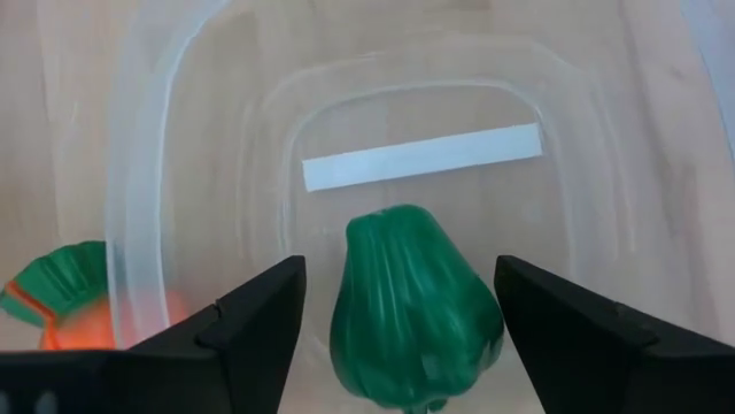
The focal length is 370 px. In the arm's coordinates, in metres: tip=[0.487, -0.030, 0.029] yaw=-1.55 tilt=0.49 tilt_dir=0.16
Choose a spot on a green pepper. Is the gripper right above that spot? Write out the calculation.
Green pepper: pixel (414, 305)
Where the gripper would land: (404, 275)
Offset right in the image ≈ 0.002 m
Offset up in the image ≈ -0.006 m
Image right, in the arm's axes = (cos(yaw), sin(yaw)) = (cos(-1.55), sin(-1.55)) = (0.021, -1.000)
Image up, in the arm's axes = (-sin(yaw), cos(yaw)) = (1.000, 0.021)
Move = offset right × image right + offset up × image up = 0.002 × (0.021, -1.000) + (-0.006) × (1.000, 0.021) = (-0.006, -0.002) m
Target = tip + move = (0.487, -0.030) + (-0.006, -0.002) = (0.481, -0.032) m
Distance to move = √((-0.006)² + (-0.002)²) = 0.006 m
Lined up (within 0.02 m)? 0.006 < 0.02, so yes
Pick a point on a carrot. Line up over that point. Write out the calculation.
Carrot: pixel (69, 305)
Where the gripper would land: (404, 275)
Offset right in the image ≈ -0.104 m
Offset up in the image ≈ -0.010 m
Image right, in the arm's axes = (cos(yaw), sin(yaw)) = (cos(-1.55), sin(-1.55)) = (0.021, -1.000)
Image up, in the arm's axes = (-sin(yaw), cos(yaw)) = (1.000, 0.021)
Move = offset right × image right + offset up × image up = -0.104 × (0.021, -1.000) + (-0.010) × (1.000, 0.021) = (-0.012, 0.104) m
Target = tip + move = (0.487, -0.030) + (-0.012, 0.104) = (0.475, 0.074) m
Distance to move = √((-0.012)² + 0.104²) = 0.105 m
Already lined up (within 0.02 m)? 0.105 ≥ 0.02, so no
